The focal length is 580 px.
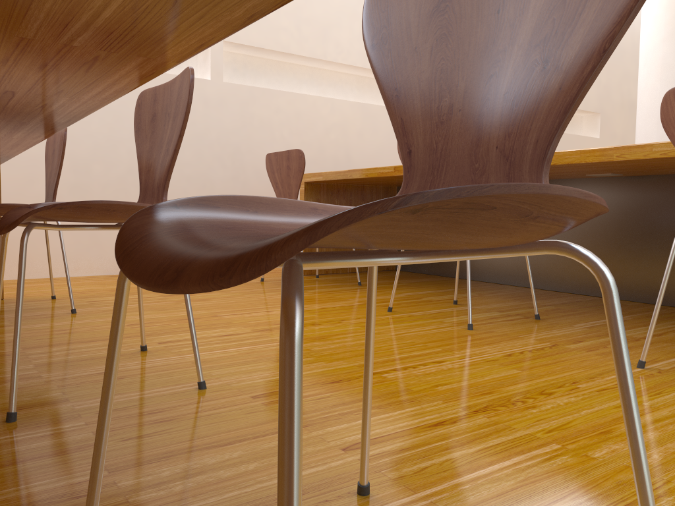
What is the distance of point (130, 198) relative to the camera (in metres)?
3.46

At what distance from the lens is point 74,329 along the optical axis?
1.85 metres

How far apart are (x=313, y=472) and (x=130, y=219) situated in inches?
19.7

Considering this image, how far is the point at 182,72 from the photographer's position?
1.27 metres

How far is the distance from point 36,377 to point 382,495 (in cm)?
91

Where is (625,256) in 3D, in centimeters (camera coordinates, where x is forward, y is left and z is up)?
(263, -130, -2)

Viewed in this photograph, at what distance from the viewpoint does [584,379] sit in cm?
136

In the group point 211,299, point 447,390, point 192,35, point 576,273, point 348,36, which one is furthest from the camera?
point 348,36

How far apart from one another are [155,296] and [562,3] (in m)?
2.35

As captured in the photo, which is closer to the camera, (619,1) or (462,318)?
(619,1)

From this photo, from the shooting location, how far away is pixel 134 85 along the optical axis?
2.75ft

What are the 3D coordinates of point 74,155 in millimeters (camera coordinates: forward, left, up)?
(3264, 1470, 543)

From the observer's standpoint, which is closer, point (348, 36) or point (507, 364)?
point (507, 364)

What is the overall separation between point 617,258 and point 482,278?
80 centimetres

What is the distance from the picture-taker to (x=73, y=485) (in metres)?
0.81

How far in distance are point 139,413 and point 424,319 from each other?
3.98ft

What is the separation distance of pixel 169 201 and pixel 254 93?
11.4 ft

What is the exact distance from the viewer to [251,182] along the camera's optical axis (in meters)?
3.91

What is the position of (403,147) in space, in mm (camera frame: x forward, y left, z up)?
(647, -73, 117)

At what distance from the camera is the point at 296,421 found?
0.93ft

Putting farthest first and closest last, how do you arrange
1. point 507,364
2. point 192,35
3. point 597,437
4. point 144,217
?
point 507,364 > point 597,437 > point 192,35 > point 144,217

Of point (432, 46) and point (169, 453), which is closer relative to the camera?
point (432, 46)

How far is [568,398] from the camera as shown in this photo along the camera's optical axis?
1217mm
